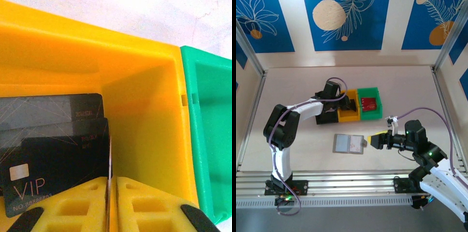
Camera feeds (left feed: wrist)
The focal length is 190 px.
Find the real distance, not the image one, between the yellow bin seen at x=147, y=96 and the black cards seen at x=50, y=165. ~3.2 in
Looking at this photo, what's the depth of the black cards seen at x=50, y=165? ~5.1 in
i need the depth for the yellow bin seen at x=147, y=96 ~5.0 in
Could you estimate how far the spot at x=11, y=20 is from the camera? ~2.3 in
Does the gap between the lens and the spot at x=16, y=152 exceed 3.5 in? Yes
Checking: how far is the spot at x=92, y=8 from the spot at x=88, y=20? ~0.5 in
